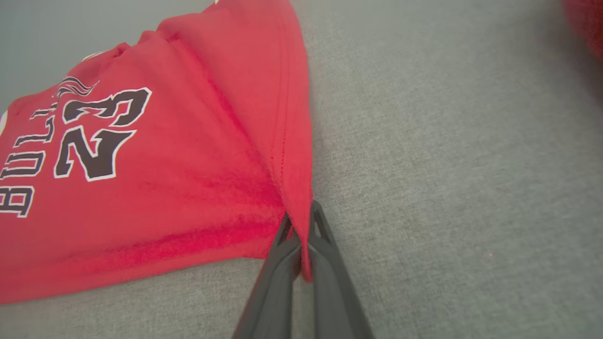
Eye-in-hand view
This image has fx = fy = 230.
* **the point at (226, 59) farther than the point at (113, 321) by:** 4.1 cm
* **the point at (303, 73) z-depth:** 14.3 cm
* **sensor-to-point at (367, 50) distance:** 14.9 cm
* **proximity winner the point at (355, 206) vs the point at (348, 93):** the point at (355, 206)
